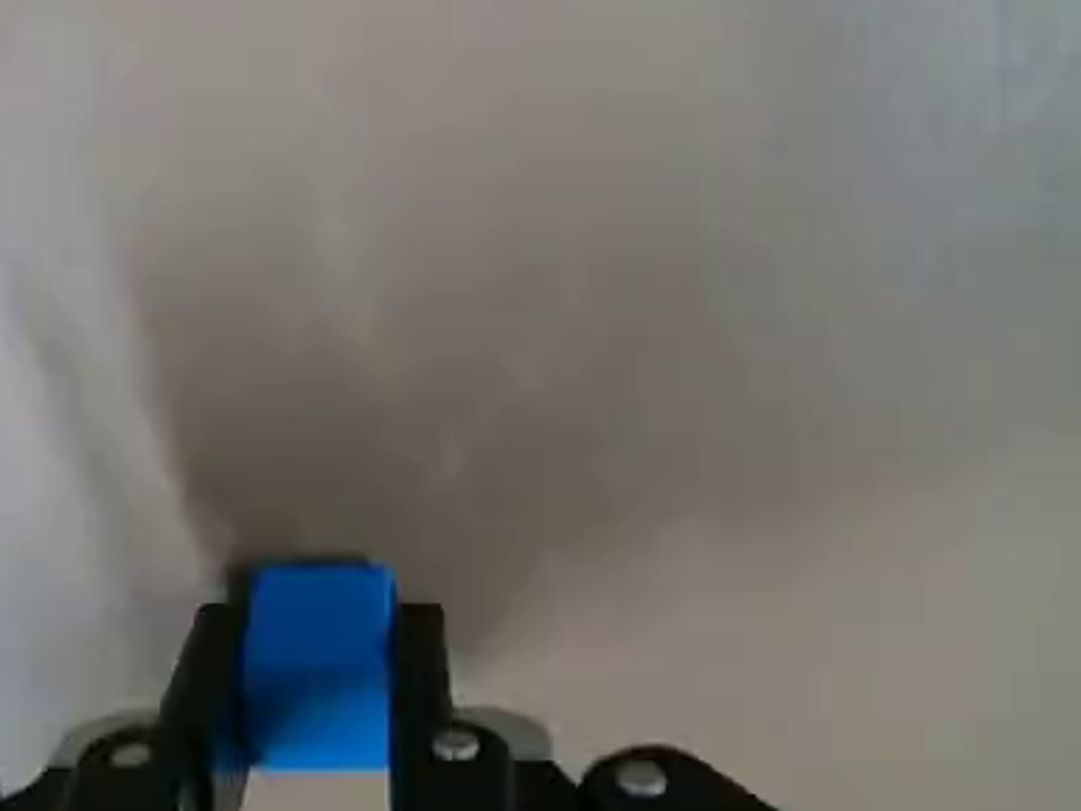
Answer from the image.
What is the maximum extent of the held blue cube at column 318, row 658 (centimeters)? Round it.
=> 3 centimeters
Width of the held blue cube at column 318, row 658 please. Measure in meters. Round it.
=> 0.02 meters
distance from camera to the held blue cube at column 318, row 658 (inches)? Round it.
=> 5 inches
